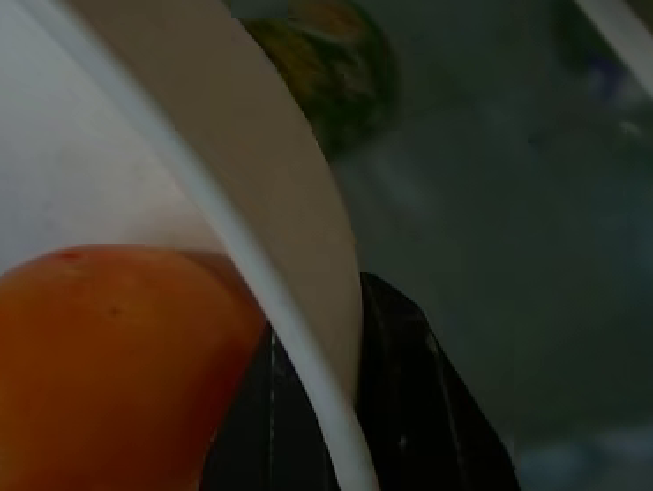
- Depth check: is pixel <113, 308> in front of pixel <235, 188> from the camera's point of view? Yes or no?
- no
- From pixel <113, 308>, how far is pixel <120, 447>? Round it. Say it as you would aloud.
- two centimetres
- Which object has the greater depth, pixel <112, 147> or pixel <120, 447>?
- pixel <112, 147>
